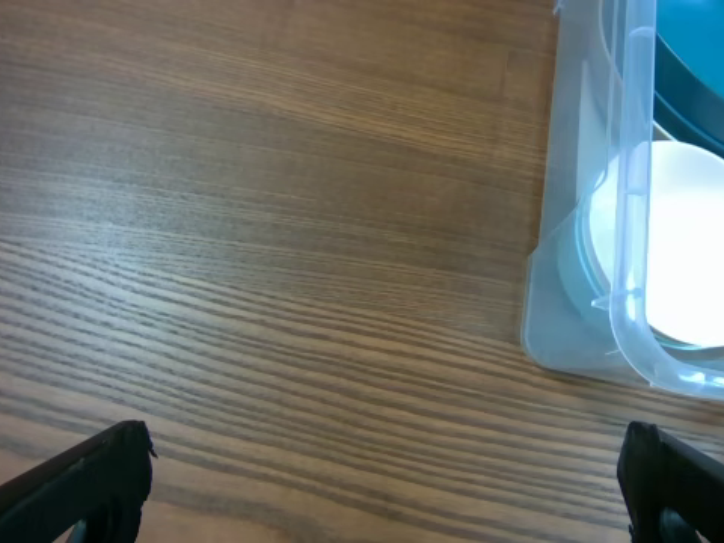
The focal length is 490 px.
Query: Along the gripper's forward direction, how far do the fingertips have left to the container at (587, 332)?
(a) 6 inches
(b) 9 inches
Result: a
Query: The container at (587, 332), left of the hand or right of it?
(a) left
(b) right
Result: b
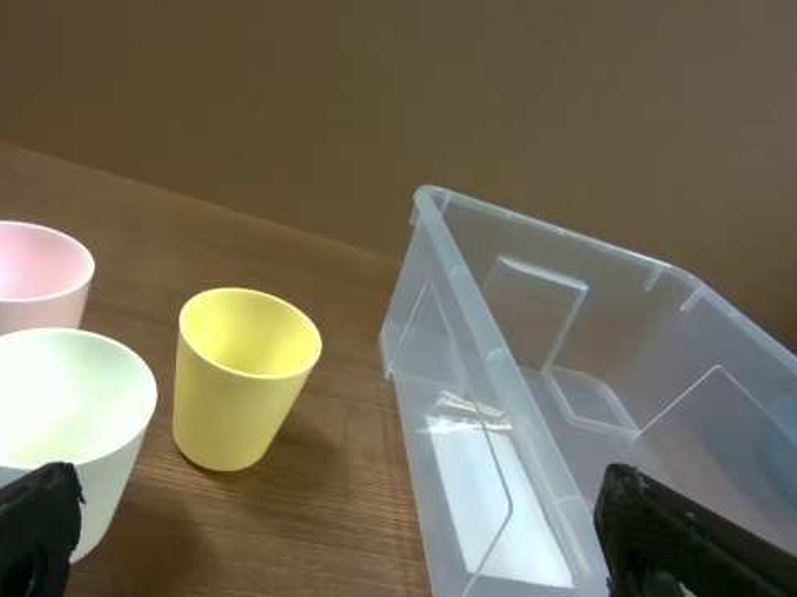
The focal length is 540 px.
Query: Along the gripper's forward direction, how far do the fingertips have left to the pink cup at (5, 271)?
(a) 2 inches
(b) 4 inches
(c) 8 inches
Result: c
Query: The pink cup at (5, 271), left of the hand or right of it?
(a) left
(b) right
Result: a
